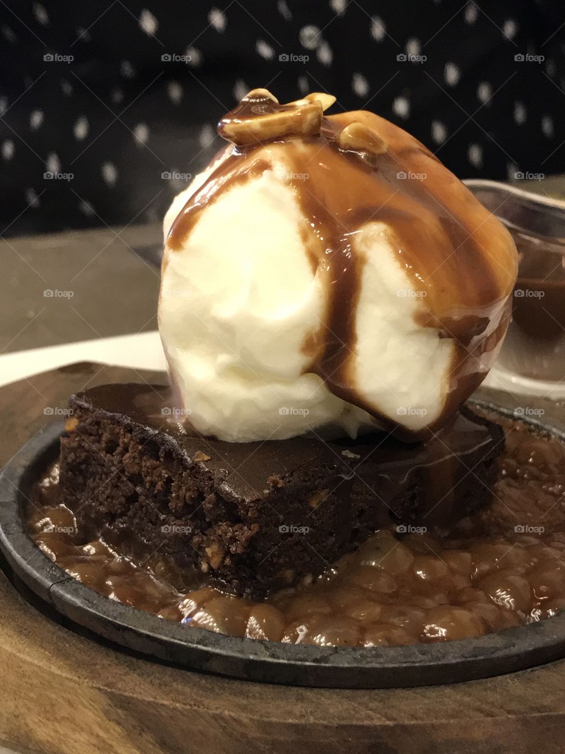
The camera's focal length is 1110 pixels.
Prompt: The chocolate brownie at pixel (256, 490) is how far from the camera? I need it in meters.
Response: In this image, the depth of the chocolate brownie at pixel (256, 490) is roughly 0.219 meters.

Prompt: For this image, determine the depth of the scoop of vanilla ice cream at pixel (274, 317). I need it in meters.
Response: The scoop of vanilla ice cream at pixel (274, 317) appears at a camera distance of 0.219 meters.

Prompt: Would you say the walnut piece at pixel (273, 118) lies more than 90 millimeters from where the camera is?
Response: Yes

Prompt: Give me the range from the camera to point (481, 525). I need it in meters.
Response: From the viewpoint of this photo, point (481, 525) is 0.252 meters away.

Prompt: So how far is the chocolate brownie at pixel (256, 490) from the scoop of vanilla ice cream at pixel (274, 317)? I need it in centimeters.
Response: Taking depth into account, the chocolate brownie at pixel (256, 490) and the scoop of vanilla ice cream at pixel (274, 317) are 3.4 centimeters apart.

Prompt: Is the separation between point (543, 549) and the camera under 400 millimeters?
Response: Yes

